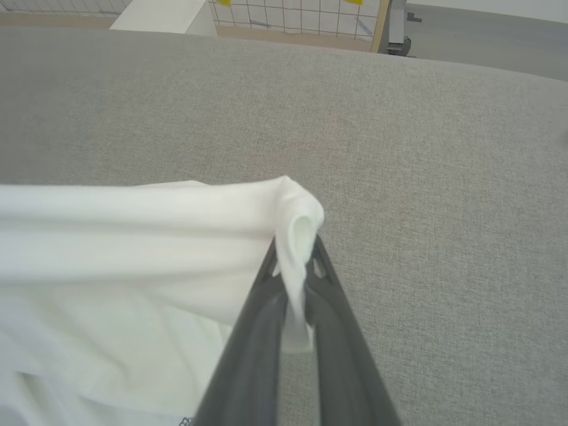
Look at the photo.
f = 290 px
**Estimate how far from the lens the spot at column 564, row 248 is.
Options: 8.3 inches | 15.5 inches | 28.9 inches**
8.3 inches

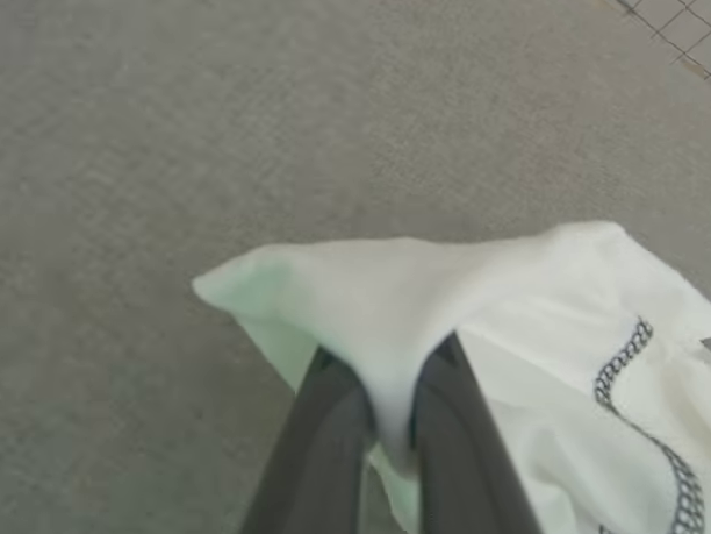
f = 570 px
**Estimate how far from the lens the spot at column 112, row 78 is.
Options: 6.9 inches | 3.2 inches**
6.9 inches

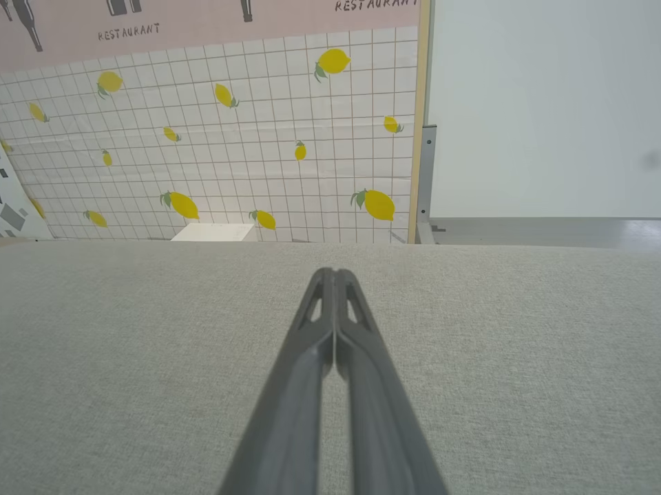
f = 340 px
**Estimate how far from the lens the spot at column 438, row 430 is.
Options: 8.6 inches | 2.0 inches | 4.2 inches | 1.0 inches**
8.6 inches

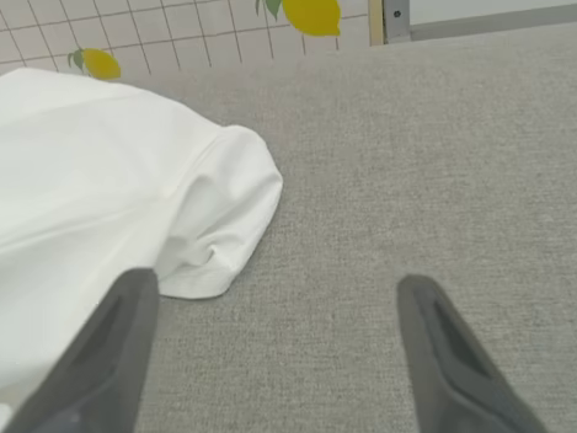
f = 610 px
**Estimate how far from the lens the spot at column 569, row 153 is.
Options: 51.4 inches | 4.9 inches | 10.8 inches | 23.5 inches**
10.8 inches

